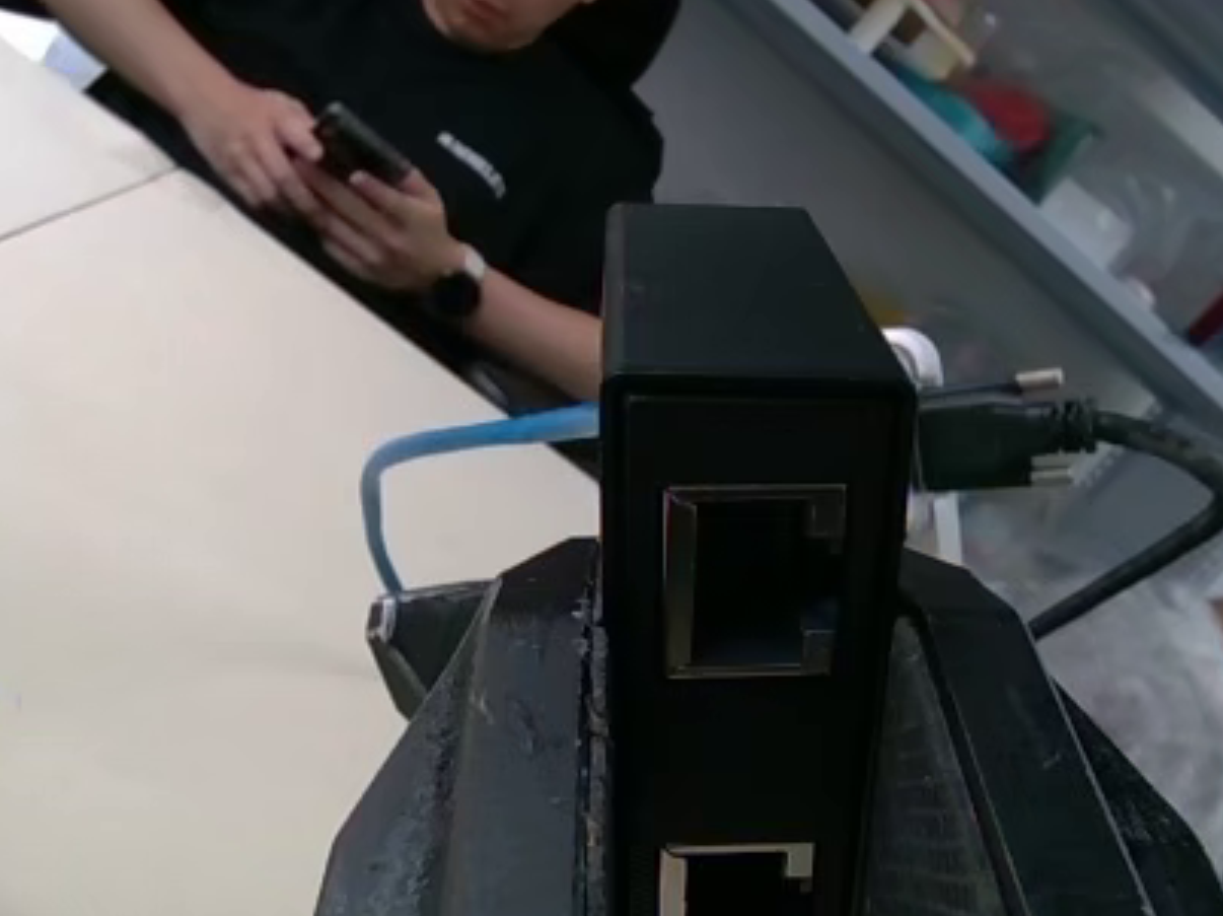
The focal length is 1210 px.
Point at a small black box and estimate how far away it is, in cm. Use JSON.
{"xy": [759, 406], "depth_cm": 7.7}
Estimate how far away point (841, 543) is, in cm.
8.0
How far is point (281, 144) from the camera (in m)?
0.825
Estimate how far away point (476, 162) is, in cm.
105.5
